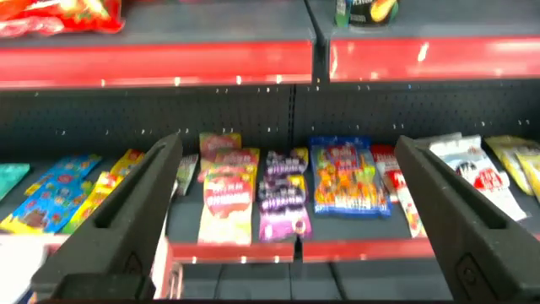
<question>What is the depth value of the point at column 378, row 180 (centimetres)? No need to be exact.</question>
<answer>The camera is 64 centimetres from the point at column 378, row 180.</answer>
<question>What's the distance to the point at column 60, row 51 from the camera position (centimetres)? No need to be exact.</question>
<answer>Estimated at 28 centimetres.</answer>
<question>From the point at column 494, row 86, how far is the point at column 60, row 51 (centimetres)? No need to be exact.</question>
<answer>Approximately 85 centimetres.</answer>
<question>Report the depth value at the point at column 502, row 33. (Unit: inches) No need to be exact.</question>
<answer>Around 11 inches.</answer>
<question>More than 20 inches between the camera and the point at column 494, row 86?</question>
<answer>Yes.</answer>
